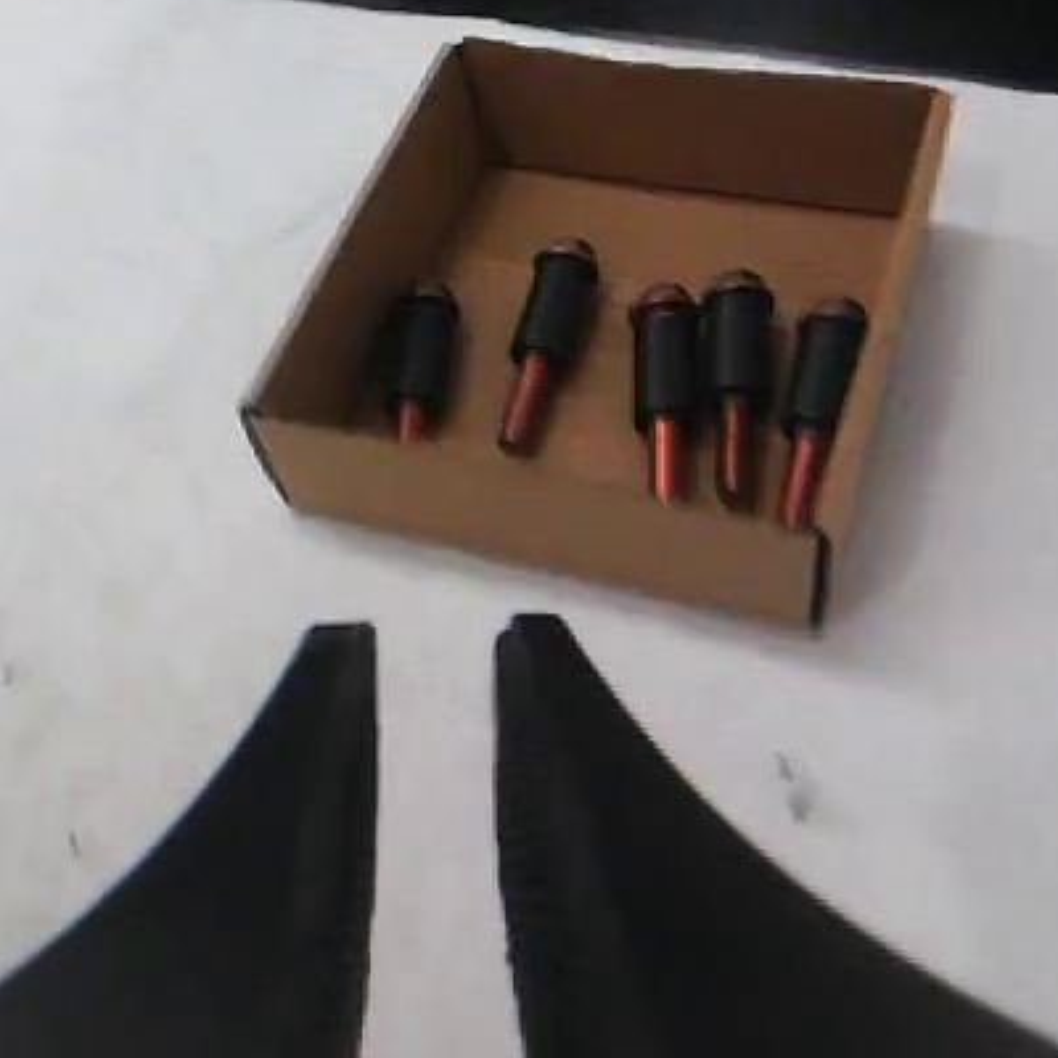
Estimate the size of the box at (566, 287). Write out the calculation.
Physical size ≈ 15.3 cm
Opposite edges: (340, 233), (893, 366)
Size in the image = √((893 - 340)² + (366 - 233)²) = 569 px
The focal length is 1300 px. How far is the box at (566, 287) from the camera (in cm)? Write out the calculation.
Distance from the camera = focal length × physical size / size in the image = 1300 × 15.3 / 569 = 35.0 cm
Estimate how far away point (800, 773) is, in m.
0.298
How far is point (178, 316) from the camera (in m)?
0.425
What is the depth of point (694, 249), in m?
0.404
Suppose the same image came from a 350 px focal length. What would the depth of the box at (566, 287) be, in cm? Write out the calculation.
Distance from the camera = focal length × physical size / size in the image = 350 × 15.3 / 569 = 9.4 cm
